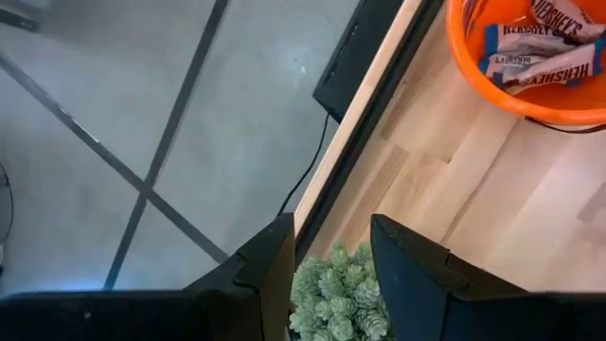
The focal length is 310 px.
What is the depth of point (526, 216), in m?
0.328
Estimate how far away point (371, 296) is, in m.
0.279
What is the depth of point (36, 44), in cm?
205.2
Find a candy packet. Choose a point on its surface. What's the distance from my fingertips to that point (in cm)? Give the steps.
Where the fingertips would meet: at (334, 227), depth ≈ 11.0 cm
Candy packet: at (533, 39), depth ≈ 29.8 cm
Forward = object depth − fingertip depth = 29.8 − 11.0 = 18.8 cm
Right of the fingertips ≈ 21.4 cm
Down from the fingertips ≈ -15.1 cm
Straight-line distance = √(forward² + right² + down²) = √(18.8² + 21.4² + (-15.1)²) = 32.2 cm
